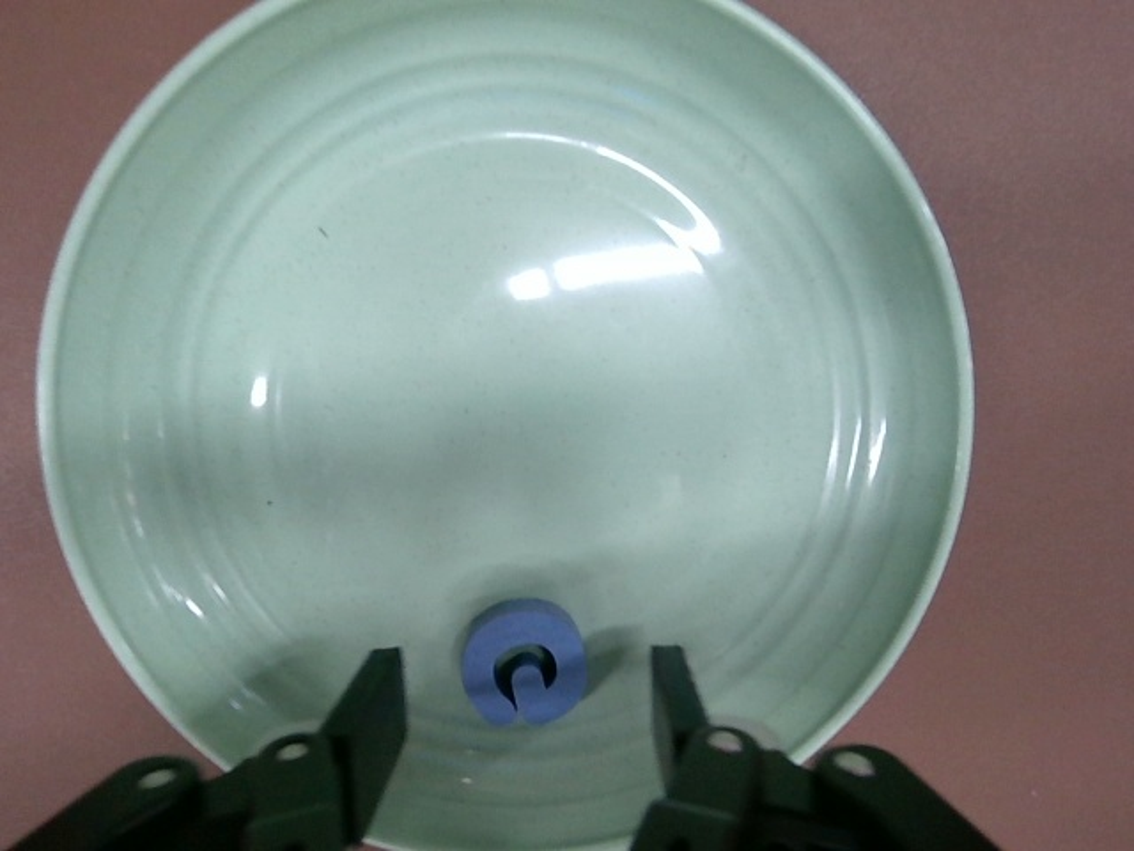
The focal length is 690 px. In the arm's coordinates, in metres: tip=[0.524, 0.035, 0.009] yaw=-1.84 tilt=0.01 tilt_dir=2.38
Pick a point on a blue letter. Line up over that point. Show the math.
Blue letter: pixel (521, 665)
Going straight down, the gripper lands at: (526, 671)
Gap right in the picture ~ -0.001 m
Gap up in the picture ~ 0.002 m
Picture right, in the arm's axes = (cos(yaw), sin(yaw)) = (cos(-1.84), sin(-1.84)) = (-0.266, -0.964)
Picture up, in the arm's axes = (-sin(yaw), cos(yaw)) = (0.964, -0.266)
Move = gap right * picture right + gap up * picture up = -0.001 * (-0.266, -0.964) + 0.002 * (0.964, -0.266) = (0.002, 0.000) m
Target = tip + move = (0.524, 0.035) + (0.002, 0.000) = (0.526, 0.035) m
Distance to move = sqrt(0.002**2 + 0.000**2) = 0.002 m
Already lined up (within 0.02 m)? 0.002 < 0.02, so yes
